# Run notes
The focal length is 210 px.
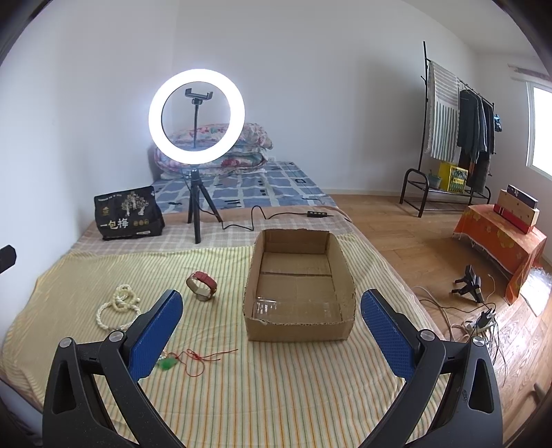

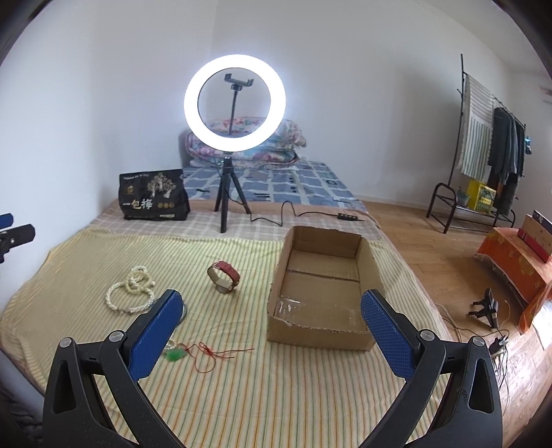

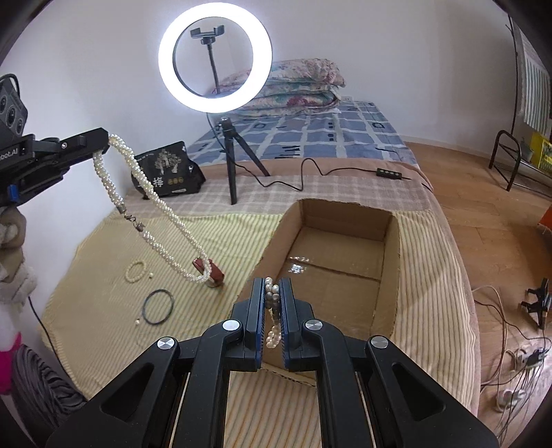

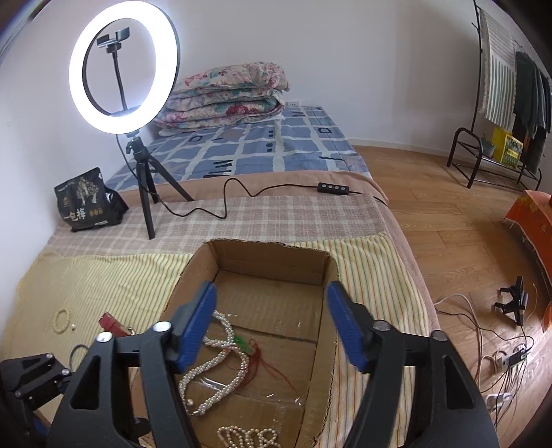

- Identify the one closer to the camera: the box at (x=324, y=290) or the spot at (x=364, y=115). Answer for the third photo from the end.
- the box at (x=324, y=290)
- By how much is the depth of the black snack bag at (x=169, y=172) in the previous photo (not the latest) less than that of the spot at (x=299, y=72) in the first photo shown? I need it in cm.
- 85.6 cm
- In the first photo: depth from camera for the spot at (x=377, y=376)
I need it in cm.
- 22.9 cm
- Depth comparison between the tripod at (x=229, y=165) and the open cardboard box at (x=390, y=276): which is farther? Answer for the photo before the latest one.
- the tripod
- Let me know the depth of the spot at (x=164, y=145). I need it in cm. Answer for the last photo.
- 88.9 cm
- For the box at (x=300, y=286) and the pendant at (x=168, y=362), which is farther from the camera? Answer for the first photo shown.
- the box
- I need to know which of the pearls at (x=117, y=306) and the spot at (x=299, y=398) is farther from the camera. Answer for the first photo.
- the pearls at (x=117, y=306)
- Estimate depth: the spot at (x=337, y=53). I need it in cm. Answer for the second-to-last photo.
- 104.7 cm
